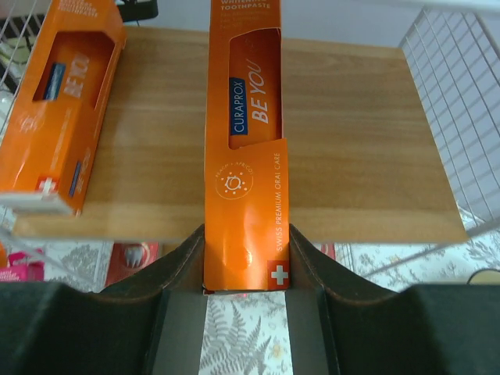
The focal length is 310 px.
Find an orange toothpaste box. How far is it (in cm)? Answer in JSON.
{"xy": [245, 144], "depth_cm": 13.3}
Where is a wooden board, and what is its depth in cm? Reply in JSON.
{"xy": [369, 183], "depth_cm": 21.6}
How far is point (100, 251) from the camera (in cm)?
41.3
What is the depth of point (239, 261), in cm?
12.0
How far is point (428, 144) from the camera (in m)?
0.240
